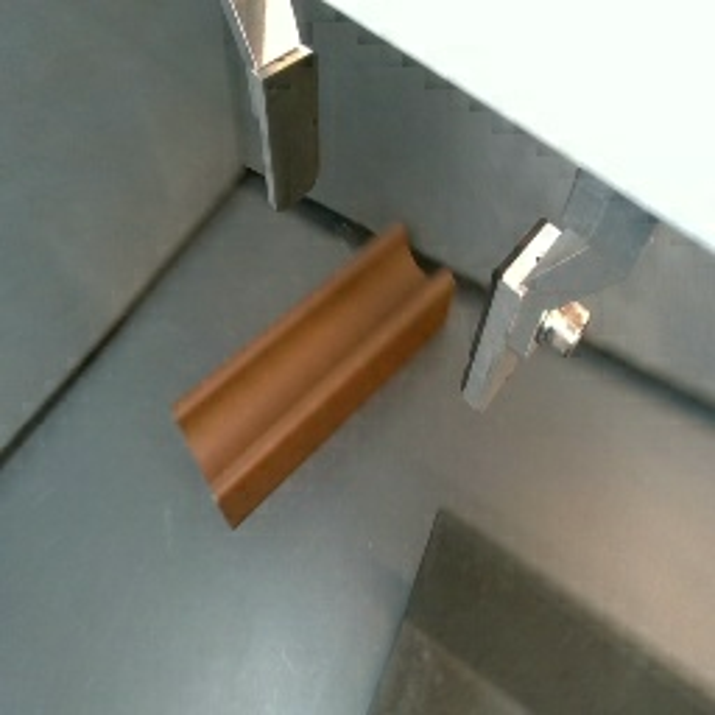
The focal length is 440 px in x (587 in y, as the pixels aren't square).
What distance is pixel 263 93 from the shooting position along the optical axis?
0.412 feet

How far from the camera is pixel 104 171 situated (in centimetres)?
25.9

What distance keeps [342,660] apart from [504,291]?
0.452 ft

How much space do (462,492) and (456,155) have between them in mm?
149

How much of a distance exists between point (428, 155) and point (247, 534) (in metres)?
0.19

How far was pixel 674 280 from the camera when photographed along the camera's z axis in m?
0.23

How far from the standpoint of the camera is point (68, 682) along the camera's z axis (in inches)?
7.23

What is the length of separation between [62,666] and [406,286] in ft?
0.70

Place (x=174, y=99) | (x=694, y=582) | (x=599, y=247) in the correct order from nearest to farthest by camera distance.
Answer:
(x=599, y=247), (x=694, y=582), (x=174, y=99)

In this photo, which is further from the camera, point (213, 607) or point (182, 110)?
point (182, 110)

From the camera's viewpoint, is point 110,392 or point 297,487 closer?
point 297,487

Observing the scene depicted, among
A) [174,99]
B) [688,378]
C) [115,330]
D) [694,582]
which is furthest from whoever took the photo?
[174,99]

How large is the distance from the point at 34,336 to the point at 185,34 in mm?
176

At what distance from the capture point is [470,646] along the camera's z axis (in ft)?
0.57

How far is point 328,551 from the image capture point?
20.5 centimetres

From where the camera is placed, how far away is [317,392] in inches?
8.28

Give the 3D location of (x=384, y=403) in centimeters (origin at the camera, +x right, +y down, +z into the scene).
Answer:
(1.9, 1.8, 23.9)

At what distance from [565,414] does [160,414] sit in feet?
0.72

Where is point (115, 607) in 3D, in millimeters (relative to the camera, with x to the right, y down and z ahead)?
(-106, 84, 196)

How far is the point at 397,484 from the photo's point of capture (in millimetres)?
219

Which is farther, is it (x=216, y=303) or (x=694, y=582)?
(x=216, y=303)

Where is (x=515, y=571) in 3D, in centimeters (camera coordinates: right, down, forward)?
(6.3, 6.0, 16.4)

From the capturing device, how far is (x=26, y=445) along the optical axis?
0.23m
